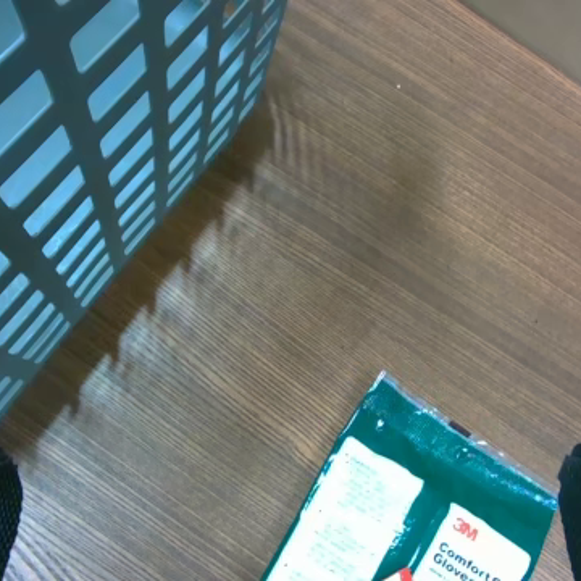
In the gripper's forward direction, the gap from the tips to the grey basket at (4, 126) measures 6 centimetres.
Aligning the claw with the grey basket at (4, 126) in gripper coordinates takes 7 centimetres to the left and 5 centimetres up.
